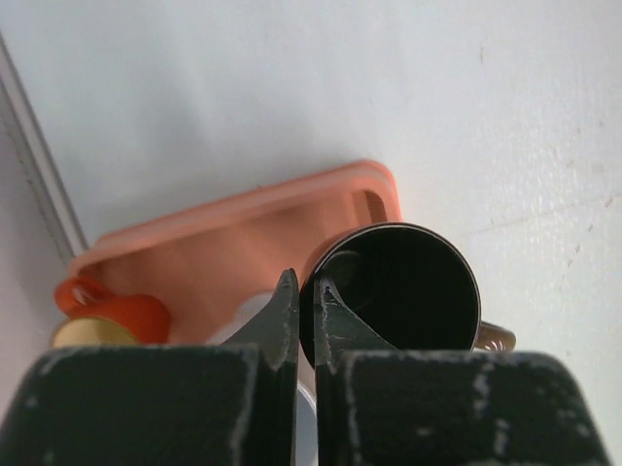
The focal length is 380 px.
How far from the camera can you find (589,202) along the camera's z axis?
0.801ft

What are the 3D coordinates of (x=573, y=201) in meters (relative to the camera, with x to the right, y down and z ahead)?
(0.169, -0.023, 0.245)

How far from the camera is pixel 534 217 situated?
0.822 feet

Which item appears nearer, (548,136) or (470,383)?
(470,383)

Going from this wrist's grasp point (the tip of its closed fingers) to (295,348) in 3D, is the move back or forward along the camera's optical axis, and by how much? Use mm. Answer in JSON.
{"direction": "back", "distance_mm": 69}

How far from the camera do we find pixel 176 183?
265mm

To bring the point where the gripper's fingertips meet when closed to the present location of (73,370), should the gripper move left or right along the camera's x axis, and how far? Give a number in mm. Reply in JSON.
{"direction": "left", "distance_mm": 20}

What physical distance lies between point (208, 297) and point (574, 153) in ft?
0.857

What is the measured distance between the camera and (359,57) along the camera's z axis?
0.231 metres

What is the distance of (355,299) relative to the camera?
0.198 meters

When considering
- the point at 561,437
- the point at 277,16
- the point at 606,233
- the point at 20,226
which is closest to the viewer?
the point at 561,437

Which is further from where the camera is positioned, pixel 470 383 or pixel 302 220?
pixel 302 220

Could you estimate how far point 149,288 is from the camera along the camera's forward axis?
275 mm

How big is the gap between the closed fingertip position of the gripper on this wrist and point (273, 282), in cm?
12.0

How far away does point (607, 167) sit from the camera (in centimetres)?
23.7

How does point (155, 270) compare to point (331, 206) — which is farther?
point (155, 270)

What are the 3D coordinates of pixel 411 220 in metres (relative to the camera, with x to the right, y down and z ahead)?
(0.067, -0.010, 0.260)

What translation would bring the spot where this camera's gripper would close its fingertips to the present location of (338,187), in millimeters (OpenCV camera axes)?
(16, -45, 70)

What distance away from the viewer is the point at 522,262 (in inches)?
10.27

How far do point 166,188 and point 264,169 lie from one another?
0.072 m

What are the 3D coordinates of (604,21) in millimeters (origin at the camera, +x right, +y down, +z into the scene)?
(164, -121, 213)

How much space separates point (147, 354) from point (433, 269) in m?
0.140

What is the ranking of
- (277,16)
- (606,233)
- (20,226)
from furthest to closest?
(20,226)
(606,233)
(277,16)

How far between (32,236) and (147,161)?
149 mm

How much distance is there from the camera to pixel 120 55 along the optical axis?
24.3 cm

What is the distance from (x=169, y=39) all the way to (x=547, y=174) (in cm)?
25.5

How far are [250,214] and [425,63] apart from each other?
14.0 centimetres
